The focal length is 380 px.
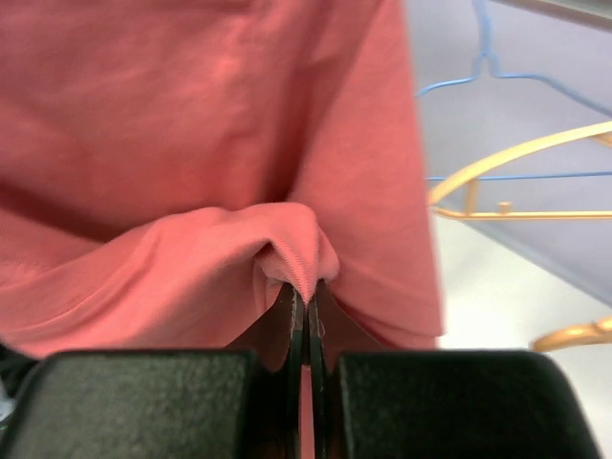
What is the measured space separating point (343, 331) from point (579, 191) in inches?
29.33

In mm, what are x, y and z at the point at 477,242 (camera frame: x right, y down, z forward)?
(356, 19, 791)

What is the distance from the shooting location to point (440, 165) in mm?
822

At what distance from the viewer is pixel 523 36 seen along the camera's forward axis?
0.592 meters

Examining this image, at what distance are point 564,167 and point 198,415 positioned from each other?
0.783 metres

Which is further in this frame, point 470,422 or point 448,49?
point 448,49

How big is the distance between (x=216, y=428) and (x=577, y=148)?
76.8cm

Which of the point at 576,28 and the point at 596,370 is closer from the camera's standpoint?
the point at 576,28

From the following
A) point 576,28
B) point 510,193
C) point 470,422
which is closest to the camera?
point 470,422

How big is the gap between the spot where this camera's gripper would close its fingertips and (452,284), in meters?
0.629

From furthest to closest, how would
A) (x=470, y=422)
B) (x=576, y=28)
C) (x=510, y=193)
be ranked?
1. (x=510, y=193)
2. (x=576, y=28)
3. (x=470, y=422)

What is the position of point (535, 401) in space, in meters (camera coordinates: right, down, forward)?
(0.019, 0.014, 0.031)

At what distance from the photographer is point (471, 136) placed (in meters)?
0.737

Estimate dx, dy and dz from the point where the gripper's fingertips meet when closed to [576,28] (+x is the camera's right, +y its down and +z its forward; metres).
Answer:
(0.394, -0.322, 0.396)

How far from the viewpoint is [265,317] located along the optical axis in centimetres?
9.8

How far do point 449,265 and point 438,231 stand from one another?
90 millimetres

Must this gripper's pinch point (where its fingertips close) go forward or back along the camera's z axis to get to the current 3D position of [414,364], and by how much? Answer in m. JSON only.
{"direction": "back", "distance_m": 0.116}

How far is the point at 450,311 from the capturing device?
670 mm

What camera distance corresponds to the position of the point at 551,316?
0.678 m

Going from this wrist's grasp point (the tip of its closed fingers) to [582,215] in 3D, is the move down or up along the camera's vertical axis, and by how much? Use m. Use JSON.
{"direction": "up", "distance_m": 0.051}

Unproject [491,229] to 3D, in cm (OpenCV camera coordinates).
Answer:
(39.7, -0.8, 81.1)

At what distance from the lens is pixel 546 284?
73.0 cm

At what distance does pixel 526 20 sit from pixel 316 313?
68.4 centimetres

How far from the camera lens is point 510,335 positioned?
2.120 ft

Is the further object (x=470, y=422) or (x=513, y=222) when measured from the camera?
(x=513, y=222)

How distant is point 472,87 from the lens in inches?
27.05

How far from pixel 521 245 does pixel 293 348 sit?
83.5 cm
